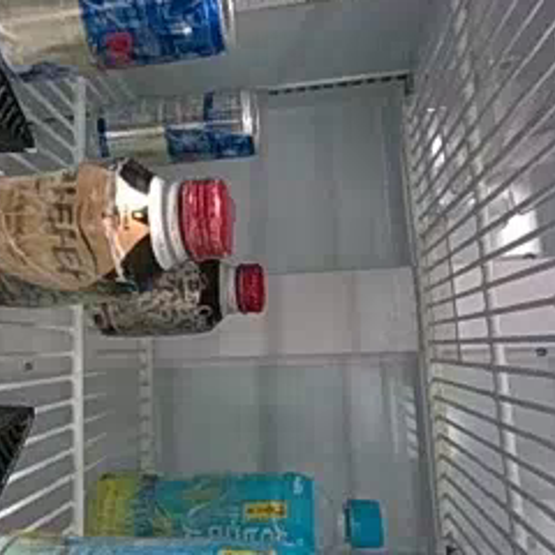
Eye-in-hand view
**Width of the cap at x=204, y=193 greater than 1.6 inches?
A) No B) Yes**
A) No

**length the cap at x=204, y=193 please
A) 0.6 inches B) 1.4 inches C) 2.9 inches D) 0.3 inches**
B) 1.4 inches

